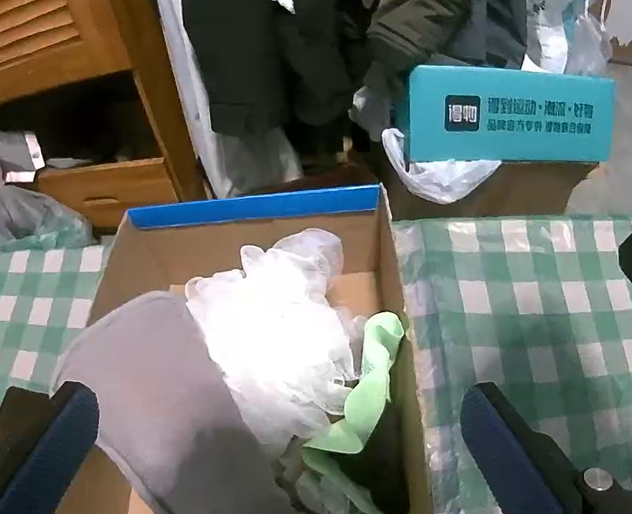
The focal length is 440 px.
Where along the depth axis is pixel (536, 198), counting from the camera (centimeters)?
Answer:
67.6 centimetres
Assess if the cardboard box at pixel (260, 211) is at a larger distance from the camera than the pale green cloth at pixel (376, 377). (Y/N)
Answer:
Y
Estimate the camera's range to pixel (319, 65). Report lengths in centimeters.
Answer:
58.2 centimetres
Tell me which of pixel (498, 414) and pixel (582, 205) sits nearer to the lens.
Answer:
pixel (498, 414)
How far does the camera sit from pixel (298, 428) (centimeters)?
Answer:
26.7 centimetres
Estimate the camera's range to pixel (257, 505). Report lengths in centimeters.
Answer:
22.6 centimetres
Report the point-to-point distance between the pale green cloth at pixel (376, 377) and the cardboard box at pixel (260, 211). Report lengths in centimeters.
Answer:
16.8 centimetres
How far away from the viewer does pixel (24, 41) sit (centimeters)?
Answer:
58.6 centimetres
